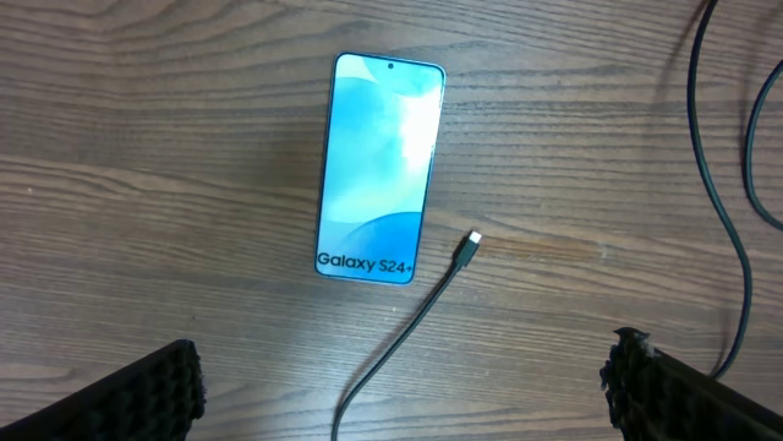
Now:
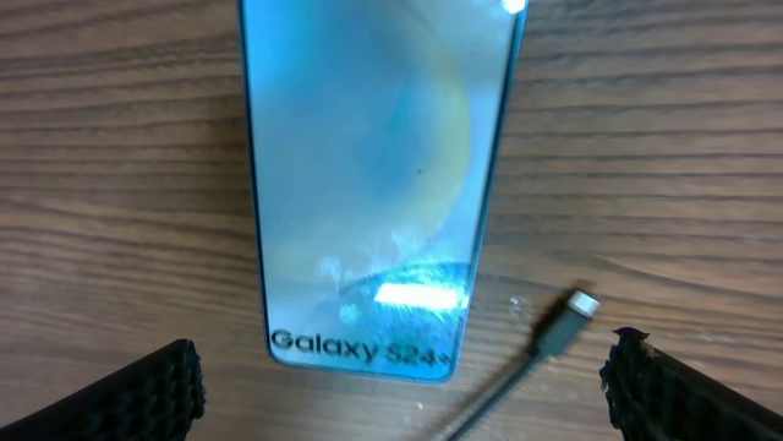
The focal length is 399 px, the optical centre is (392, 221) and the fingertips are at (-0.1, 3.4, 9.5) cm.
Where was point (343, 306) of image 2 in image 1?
[358, 237]
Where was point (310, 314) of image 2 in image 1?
[341, 242]
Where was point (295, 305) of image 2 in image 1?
[334, 236]
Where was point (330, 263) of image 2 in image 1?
[356, 211]
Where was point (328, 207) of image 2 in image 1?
[358, 181]
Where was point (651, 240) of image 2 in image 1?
[502, 206]
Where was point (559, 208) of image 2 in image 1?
[461, 189]
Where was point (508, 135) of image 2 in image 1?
[437, 154]
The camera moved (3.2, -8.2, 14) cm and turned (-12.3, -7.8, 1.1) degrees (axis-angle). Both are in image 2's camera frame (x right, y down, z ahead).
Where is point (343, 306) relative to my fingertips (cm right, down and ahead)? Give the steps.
Match in image 1: (358, 237)
Lens distortion: small
Without the rotation = (358, 237) rotated by (12.3, 7.8, -1.1) degrees = (412, 151)
Shift in y = 151 - 306 = -155 px
Pixels from centre = 151 - 221 = -70 px
Depth = (focal length · move down - pixels from centre · move ahead) / shift = (399 · (-8.2) - (-70) · 14) / (-155) = (-3271.8 - (-980)) / (-155) = -2291.8 / (-155) = 14.8 cm
Right of the camera = (x - centre x) · depth / focal length = (343 - 392) · 14.8 / 399 = -1.8 cm
Down from the camera = (y - centre y) · depth / focal length = (306 - 221) · 14.8 / 399 = 3.2 cm
Offset = (right, down, depth) - fingertips = (-1.8, 3.2, 14.8) - (-0.1, 3.4, 9.5) = (-1.7, -0.2, 5.3) cm
Would the fingertips close on that exact spot? no
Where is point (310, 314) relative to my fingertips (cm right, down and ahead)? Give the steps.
Match in image 1: (341, 242)
Lens distortion: small
Without the rotation = (341, 242) rotated by (12.3, 7.8, -1.1) degrees = (395, 156)
Shift in y = 156 - 314 = -158 px
Pixels from centre = 156 - 221 = -65 px
Depth = (focal length · move down - pixels from centre · move ahead) / shift = (399 · (-8.2) - (-65) · 14) / (-158) = (-3271.8 - (-910)) / (-158) = -2361.8 / (-158) = 14.9 cm
Right of the camera = (x - centre x) · depth / focal length = (310 - 392) · 14.9 / 399 = -3.1 cm
Down from the camera = (y - centre y) · depth / focal length = (314 - 221) · 14.9 / 399 = 3.5 cm
Offset = (right, down, depth) - fingertips = (-3.1, 3.5, 14.9) - (-0.1, 3.4, 9.5) = (-3.0, 0.1, 5.4) cm
Would the fingertips close on that exact spot? no
